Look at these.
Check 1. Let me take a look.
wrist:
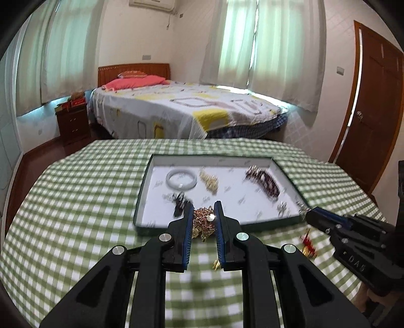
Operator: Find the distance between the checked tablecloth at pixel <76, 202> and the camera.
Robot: 24.5 cm
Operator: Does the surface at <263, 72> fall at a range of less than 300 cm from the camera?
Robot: Yes
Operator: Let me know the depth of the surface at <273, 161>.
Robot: 40.7 cm
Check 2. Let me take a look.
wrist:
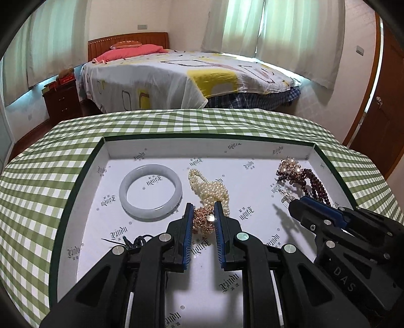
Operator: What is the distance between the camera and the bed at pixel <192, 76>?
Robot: 36.0 cm
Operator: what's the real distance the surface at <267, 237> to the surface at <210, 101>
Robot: 42.1 cm
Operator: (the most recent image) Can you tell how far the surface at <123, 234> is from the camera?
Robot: 12.2 cm
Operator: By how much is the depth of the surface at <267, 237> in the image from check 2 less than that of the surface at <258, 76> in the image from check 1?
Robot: 138.4 cm
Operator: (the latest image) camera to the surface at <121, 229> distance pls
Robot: 12.5 cm
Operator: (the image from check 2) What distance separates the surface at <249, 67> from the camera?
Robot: 84.1 cm
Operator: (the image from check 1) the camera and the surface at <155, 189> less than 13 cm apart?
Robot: No
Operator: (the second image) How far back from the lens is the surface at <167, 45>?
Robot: 198.3 cm
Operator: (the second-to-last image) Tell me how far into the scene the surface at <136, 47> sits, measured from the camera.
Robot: 179.7 cm
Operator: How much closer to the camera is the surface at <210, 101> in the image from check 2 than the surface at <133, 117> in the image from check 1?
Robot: 42.4 cm
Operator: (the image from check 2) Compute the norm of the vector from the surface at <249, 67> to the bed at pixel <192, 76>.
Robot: 72.4 cm
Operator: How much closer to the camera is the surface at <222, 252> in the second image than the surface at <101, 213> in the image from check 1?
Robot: 16.7 cm
